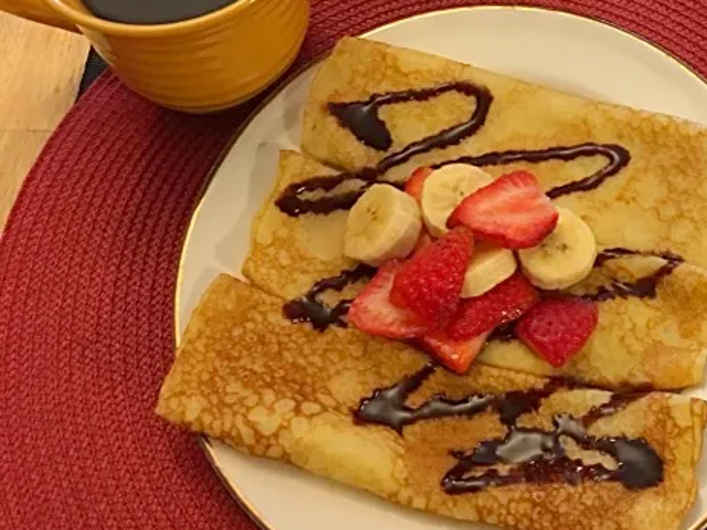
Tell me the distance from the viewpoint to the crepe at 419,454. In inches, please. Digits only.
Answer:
26.4
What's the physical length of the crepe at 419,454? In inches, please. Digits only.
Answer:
7.4
